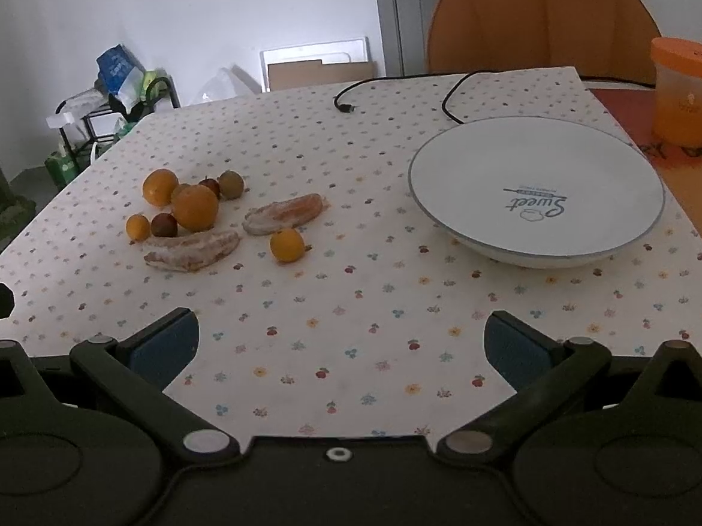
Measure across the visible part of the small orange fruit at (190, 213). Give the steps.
Actual span ≈ 4.1 cm
Opposite edges: (177, 222), (216, 197)
Span in pixels = sqrt((216 - 177)^2 + (222 - 197)^2) = 46 px
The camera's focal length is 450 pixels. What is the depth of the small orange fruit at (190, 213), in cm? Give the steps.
Depth = focal length * actual span / span in pixels = 450 * 4.1 / 46 = 40.1 cm
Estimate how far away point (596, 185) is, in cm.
33.6
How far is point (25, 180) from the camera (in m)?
2.288
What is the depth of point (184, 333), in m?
0.116
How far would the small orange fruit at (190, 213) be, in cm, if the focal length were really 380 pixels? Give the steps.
Depth = focal length * actual span / span in pixels = 380 * 4.1 / 46 = 33.9 cm
